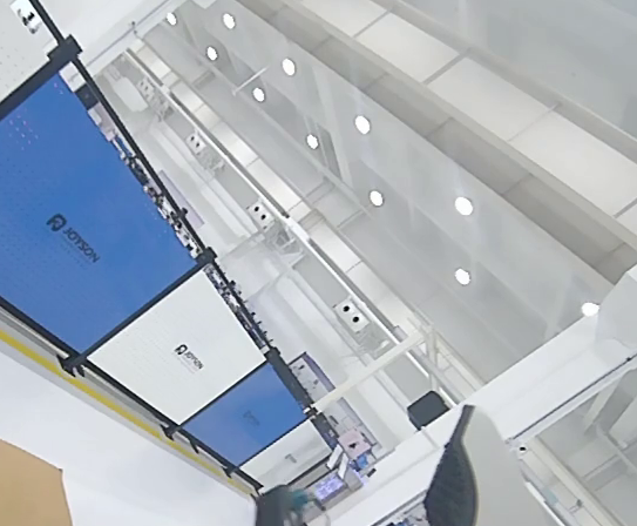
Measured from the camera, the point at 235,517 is 15.4 ft away.
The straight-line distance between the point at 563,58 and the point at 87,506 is 27.7 ft.
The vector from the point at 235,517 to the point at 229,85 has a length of 28.9 ft.
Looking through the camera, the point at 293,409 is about 17.3 ft away.
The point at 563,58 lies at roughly 28.4 ft from the camera.
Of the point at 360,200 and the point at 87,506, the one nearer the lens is the point at 87,506.
